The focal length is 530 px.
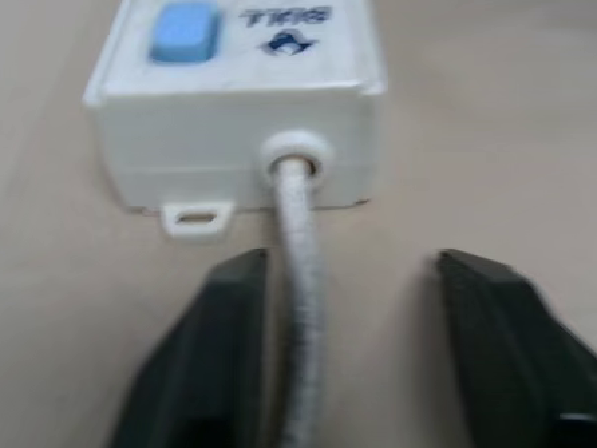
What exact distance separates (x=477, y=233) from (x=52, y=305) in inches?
3.53

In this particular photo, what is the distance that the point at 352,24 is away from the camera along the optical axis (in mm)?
112

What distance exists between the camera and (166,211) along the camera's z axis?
0.116 metres

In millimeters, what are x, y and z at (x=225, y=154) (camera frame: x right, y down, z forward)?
(-15, -14, 108)

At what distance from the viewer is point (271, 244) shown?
4.45 inches

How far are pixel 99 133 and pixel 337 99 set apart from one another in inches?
1.86

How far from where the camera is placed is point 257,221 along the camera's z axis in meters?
0.117

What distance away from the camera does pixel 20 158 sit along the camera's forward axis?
13.6 cm

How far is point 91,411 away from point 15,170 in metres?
0.072

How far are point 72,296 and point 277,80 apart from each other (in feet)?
0.196

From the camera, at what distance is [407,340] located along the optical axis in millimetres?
98

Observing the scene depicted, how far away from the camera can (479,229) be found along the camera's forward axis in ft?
0.376

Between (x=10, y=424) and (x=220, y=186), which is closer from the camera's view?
(x=10, y=424)

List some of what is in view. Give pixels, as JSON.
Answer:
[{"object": "thin white cord", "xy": [299, 348]}]

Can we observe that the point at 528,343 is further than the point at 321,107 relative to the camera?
No

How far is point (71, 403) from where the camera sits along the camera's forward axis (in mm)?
92

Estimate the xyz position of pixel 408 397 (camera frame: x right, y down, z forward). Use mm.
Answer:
(19, 30, 91)

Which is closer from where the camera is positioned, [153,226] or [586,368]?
[586,368]
